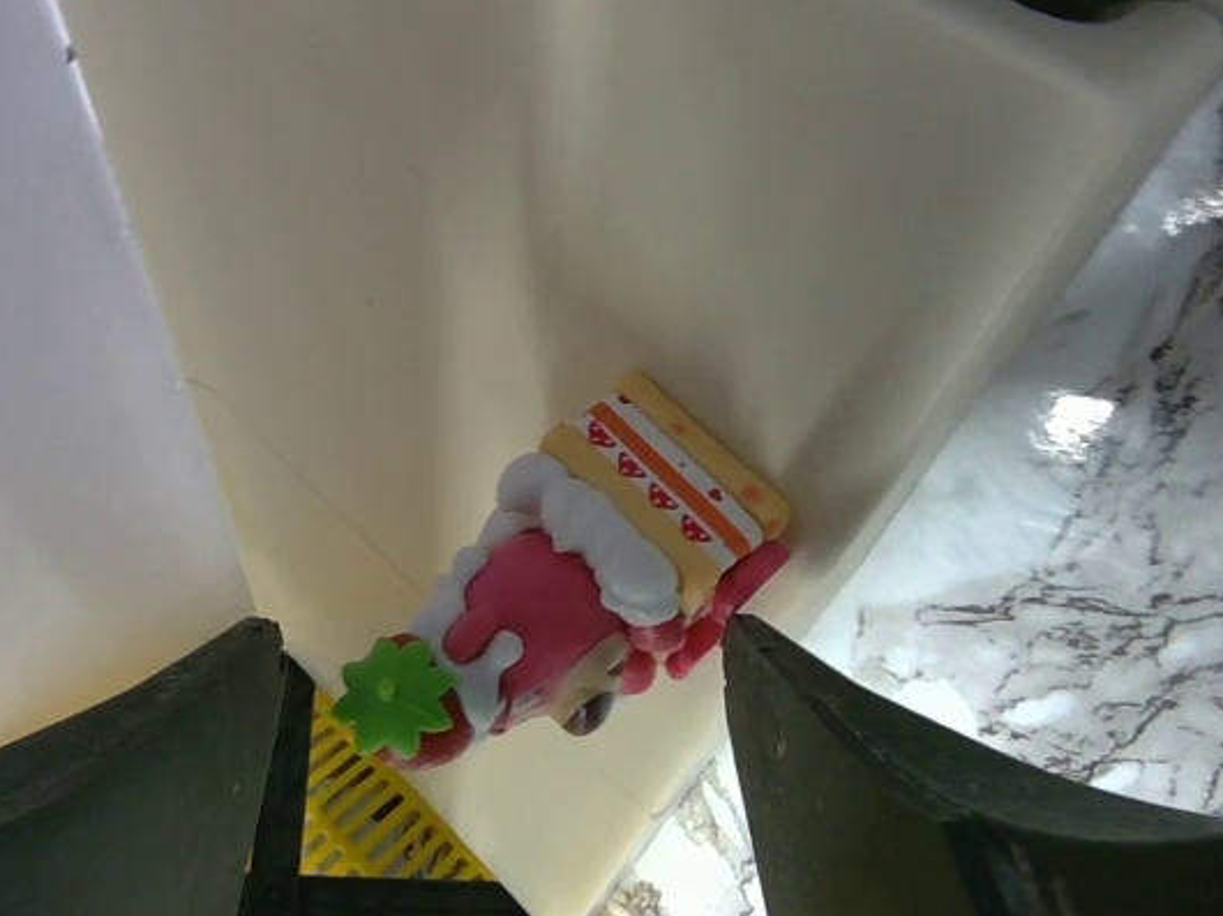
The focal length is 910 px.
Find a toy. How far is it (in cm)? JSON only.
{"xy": [631, 534], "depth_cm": 13.7}
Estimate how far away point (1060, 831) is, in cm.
5.9
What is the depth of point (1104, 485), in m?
0.137
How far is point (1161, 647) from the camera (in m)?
0.146
